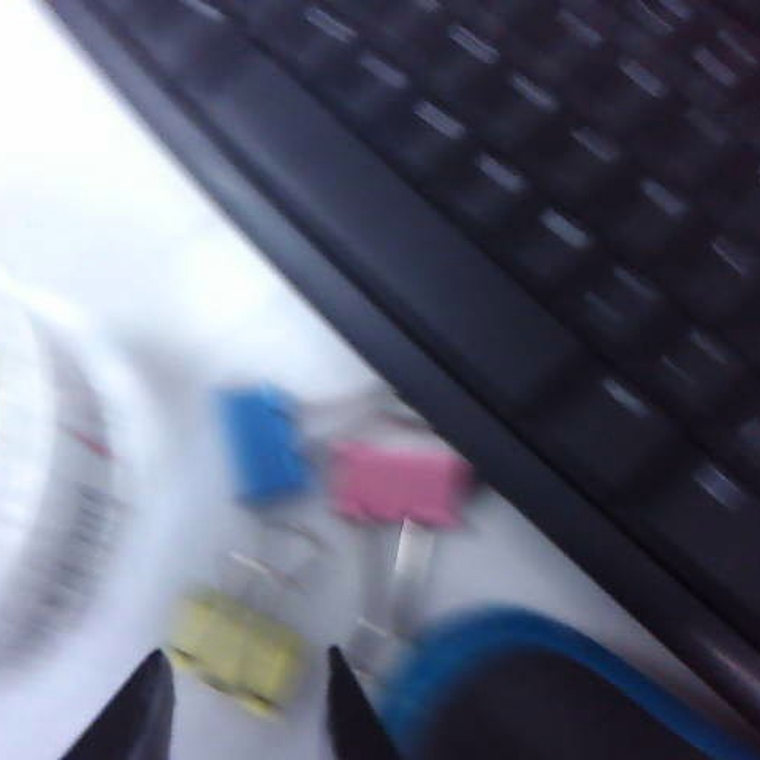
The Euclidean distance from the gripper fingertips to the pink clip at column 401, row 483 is 65 mm.
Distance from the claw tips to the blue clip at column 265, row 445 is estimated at 66 mm.
